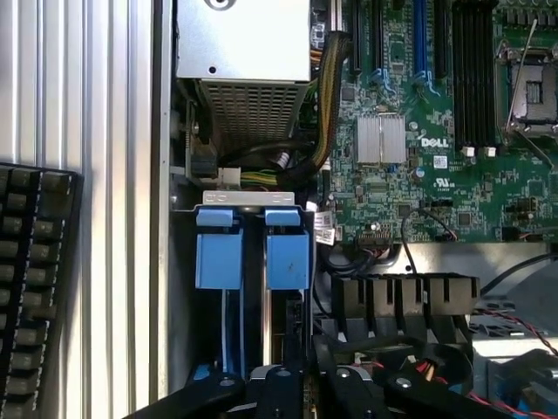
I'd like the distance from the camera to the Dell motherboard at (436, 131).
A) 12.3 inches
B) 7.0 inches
A
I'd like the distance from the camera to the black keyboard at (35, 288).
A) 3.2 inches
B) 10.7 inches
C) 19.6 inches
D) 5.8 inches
B
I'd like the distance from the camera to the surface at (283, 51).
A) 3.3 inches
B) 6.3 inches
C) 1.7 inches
B
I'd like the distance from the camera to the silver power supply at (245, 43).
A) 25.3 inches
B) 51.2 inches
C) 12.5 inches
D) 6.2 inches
D
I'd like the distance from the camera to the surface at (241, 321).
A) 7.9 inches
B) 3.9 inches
A
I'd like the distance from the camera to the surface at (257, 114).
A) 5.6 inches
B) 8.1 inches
B
